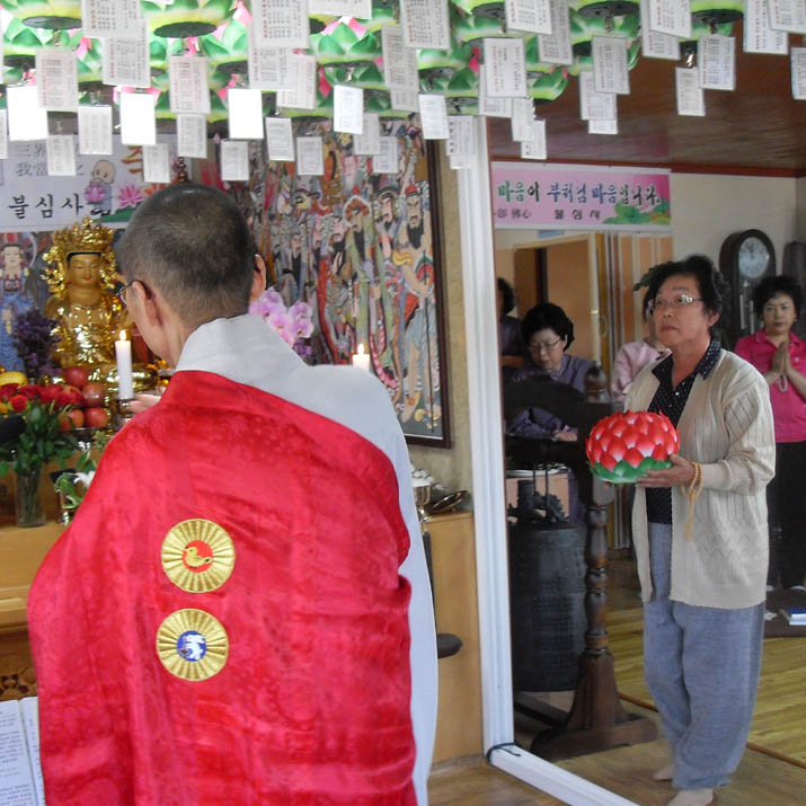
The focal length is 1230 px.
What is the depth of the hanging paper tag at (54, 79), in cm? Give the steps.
Opposite edges: (56, 48), (56, 111)
Real size ≈ 12.7 cm
Size in the image = 111 − 48 = 63 px
Distance = focal length × real size / size in the image = 1230 × 12.7 / 63 = 248.0 cm
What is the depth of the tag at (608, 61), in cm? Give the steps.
Opposite edges: (609, 36), (611, 94)
Real size ≈ 13.3 cm
Size in the image = √((611 − 609)² + (94 − 36)²) = 58 px
Distance = focal length × real size / size in the image = 1230 × 13.3 / 58 = 282.1 cm
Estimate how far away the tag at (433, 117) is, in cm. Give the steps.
Opposite edges: (432, 94), (435, 140)
Real size ≈ 13.3 cm
Size in the image = √((435 − 432)² + (140 − 94)²) = 46 px
Distance = focal length × real size / size in the image = 1230 × 13.3 / 46 = 355.6 cm
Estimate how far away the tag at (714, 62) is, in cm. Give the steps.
Opposite edges: (716, 34), (716, 90)
Real size ≈ 11.6 cm
Size in the image = 90 − 34 = 56 px
Distance = focal length × real size / size in the image = 1230 × 11.6 / 56 = 254.8 cm
